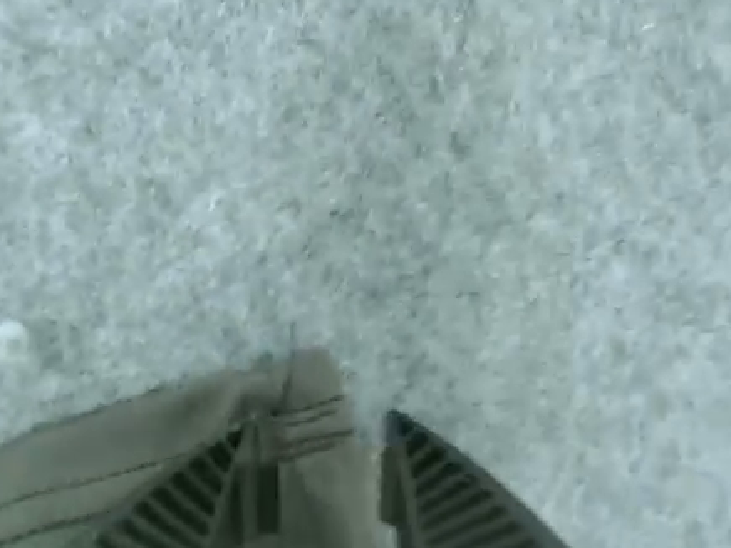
Estimate how far from the lens the surface at <190, 41> is.

14.6cm

Find which of the surface at <456, 81> and the surface at <696, 347> lies farther from the camera.

The surface at <696, 347>

Please tell me whether the surface at <621, 329> or the surface at <198, 210> is farther from the camera.

The surface at <621, 329>

From the camera, how far is the surface at <651, 49>?

20.2cm

For this image, determine the depth of the surface at <468, 129>.

17.6cm

